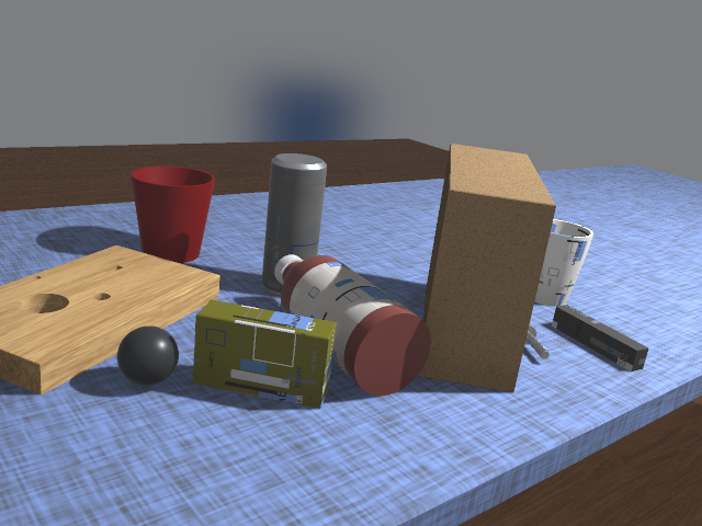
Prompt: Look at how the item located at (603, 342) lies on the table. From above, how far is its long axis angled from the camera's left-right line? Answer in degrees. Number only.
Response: 60

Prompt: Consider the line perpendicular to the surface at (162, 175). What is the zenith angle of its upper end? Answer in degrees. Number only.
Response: 81

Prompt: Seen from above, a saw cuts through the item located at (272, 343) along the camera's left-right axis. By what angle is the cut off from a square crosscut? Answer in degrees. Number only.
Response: 83

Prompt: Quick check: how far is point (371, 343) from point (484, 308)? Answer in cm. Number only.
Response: 9.7

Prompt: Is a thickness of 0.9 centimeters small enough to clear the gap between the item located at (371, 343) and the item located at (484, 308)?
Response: Nope

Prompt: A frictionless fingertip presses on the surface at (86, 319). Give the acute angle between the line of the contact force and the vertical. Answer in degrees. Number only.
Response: 0

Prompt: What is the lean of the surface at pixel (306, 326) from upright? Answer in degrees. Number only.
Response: 90

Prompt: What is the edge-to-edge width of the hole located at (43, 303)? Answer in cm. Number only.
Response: 3.9

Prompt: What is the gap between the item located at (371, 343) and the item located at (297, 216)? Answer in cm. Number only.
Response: 0.5

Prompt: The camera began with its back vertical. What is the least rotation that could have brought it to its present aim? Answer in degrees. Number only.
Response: 20

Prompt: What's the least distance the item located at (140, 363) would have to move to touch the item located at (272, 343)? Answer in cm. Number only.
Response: 1.1

